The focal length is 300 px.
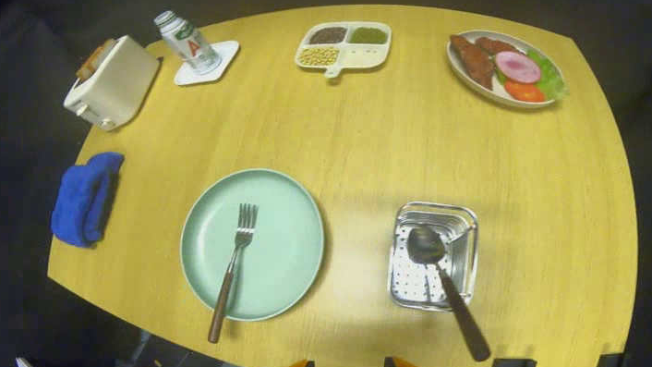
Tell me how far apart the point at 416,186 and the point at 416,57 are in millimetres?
276

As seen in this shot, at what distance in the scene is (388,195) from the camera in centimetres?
36.4

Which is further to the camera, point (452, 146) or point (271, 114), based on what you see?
point (271, 114)

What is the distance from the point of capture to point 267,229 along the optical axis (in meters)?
0.378

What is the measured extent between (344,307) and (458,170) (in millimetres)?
238

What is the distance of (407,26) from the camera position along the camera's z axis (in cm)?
50.9

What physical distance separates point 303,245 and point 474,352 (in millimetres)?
245

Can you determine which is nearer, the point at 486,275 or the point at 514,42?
the point at 486,275

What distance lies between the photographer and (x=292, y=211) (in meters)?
0.379

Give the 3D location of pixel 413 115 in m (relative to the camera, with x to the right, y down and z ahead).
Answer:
(0.120, -0.115, 0.409)

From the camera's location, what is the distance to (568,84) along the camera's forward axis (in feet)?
1.265

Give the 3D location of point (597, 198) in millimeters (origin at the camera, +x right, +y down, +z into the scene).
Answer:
(370, -5, 294)

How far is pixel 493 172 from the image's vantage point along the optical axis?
346mm

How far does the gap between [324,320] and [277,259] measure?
0.103m

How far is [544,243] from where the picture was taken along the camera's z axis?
0.291 m

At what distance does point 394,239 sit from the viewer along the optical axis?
32.3 centimetres

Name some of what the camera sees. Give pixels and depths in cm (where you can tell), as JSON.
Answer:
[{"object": "wire cutlery holder", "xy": [409, 270]}, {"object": "spoon", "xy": [446, 284], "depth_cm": 23.1}, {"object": "pale green plate", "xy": [287, 219], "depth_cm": 37.6}, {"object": "dark-handled fork", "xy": [233, 268], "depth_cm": 34.9}]

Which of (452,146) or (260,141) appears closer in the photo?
(452,146)
